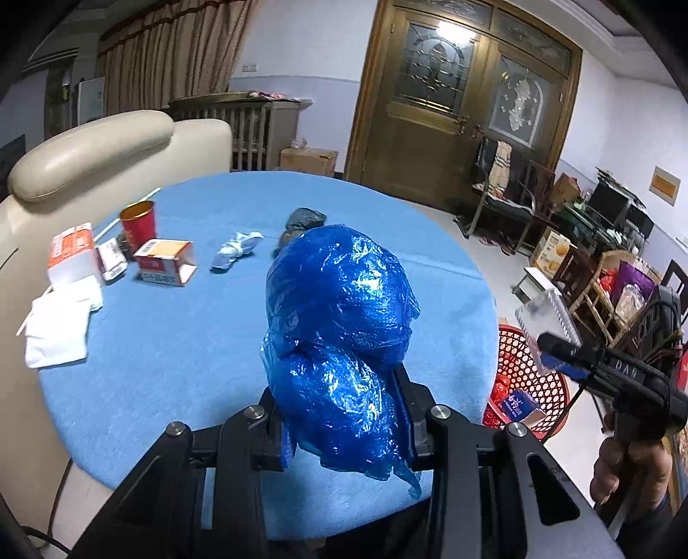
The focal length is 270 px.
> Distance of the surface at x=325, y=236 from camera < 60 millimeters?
no
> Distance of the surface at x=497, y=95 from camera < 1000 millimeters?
no
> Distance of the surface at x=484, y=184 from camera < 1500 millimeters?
no
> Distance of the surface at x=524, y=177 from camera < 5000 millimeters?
yes
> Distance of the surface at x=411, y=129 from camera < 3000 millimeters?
yes
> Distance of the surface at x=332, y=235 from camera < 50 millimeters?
no
